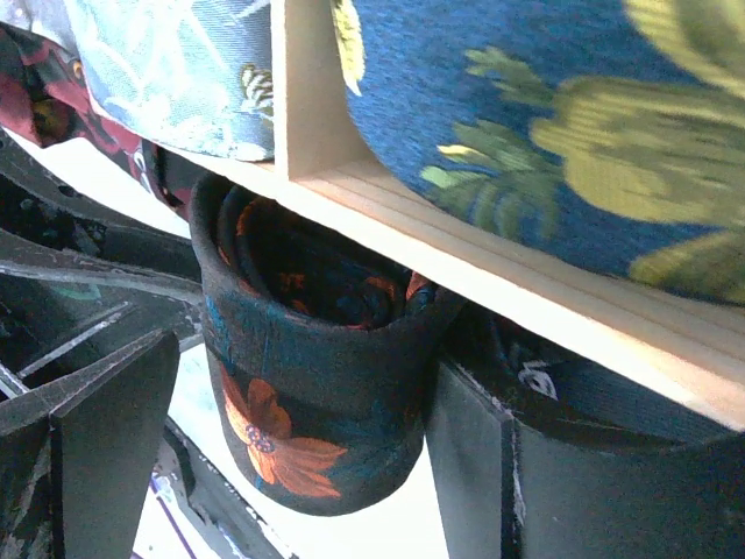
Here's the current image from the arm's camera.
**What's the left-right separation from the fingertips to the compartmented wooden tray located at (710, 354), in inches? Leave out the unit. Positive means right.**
2.1

